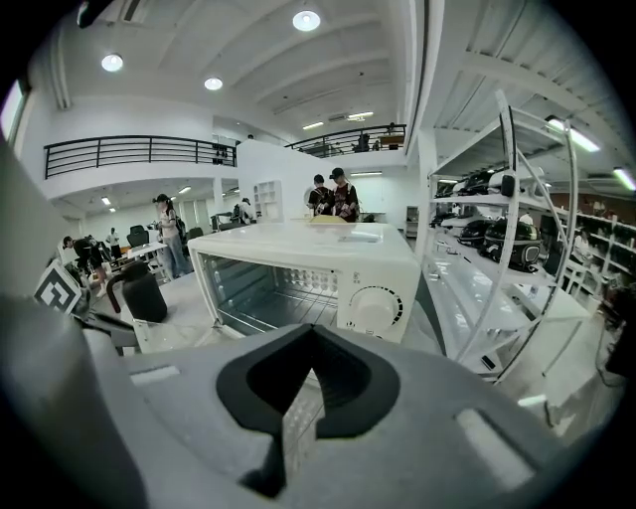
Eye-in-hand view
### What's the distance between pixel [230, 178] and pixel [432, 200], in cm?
~564.0 cm

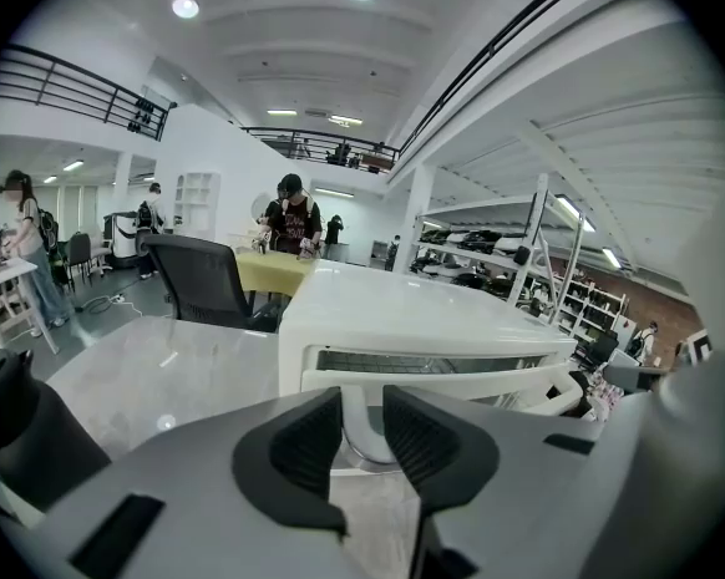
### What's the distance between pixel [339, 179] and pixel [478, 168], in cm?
~323.9 cm

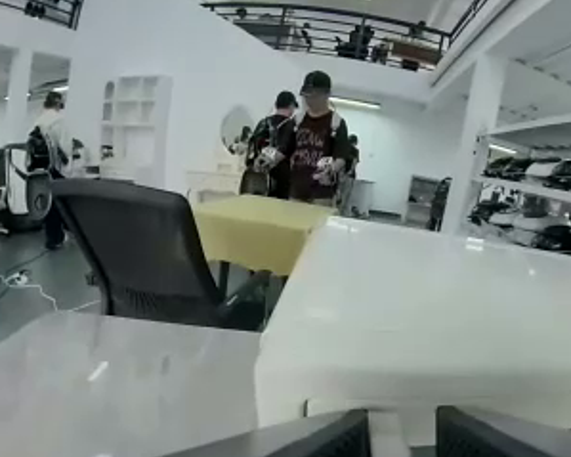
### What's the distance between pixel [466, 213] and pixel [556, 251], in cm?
~130.3 cm

